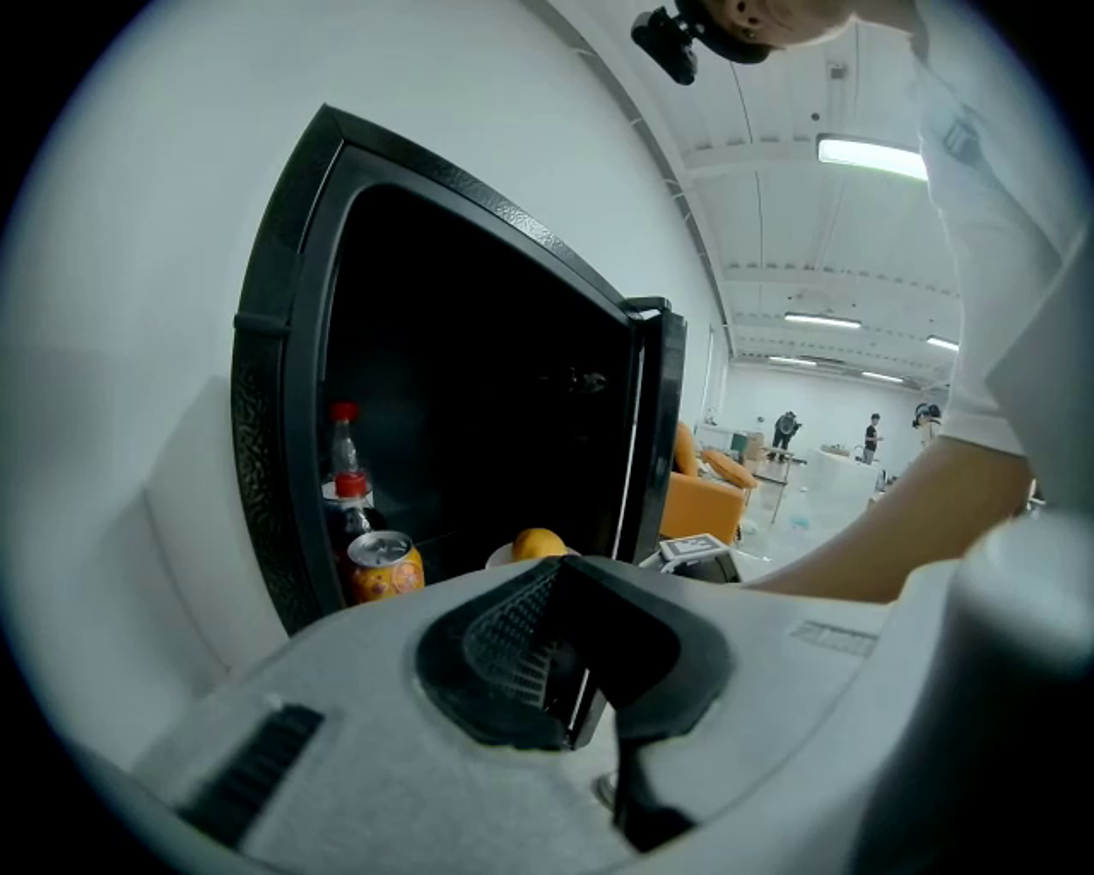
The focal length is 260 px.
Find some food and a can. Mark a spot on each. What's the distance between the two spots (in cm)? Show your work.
Food: pixel (534, 542), depth: about 31.5 cm
Can: pixel (385, 561), depth: about 16.5 cm
Difference across the image: about 11.4 cm
Depth difference = 31.5 - 16.5 = 15.0 cm
Distance = sqrt(difference across the image^2 + depth difference^2) = sqrt(11.4^2 + 15.0^2) = 18.8 cm
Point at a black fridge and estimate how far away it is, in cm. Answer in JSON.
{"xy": [515, 390], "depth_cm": 39.3}
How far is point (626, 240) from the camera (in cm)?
105.6
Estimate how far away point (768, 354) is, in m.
4.044
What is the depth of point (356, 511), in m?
0.209
